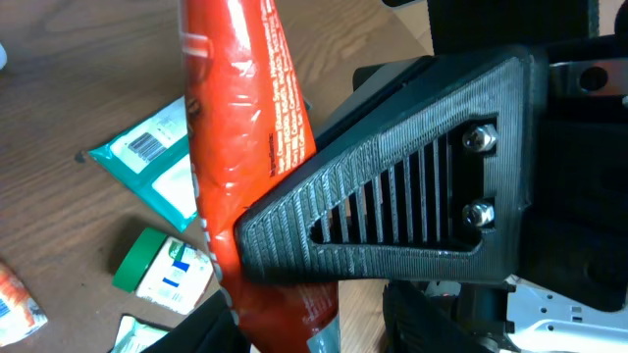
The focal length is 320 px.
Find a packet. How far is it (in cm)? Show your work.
Pixel: (144, 156)
Edge pixels: (136, 126), (191, 219)
Span in the image = sqrt((191 - 136)^2 + (219 - 126)^2) = 108 px
Actual span: about 14.0 cm
Depth = focal length * actual span / span in the image = 320 * 14.0 / 108 = 41.5 cm
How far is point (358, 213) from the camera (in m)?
0.072
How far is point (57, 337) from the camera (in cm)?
31.0
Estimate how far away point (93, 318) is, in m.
0.328
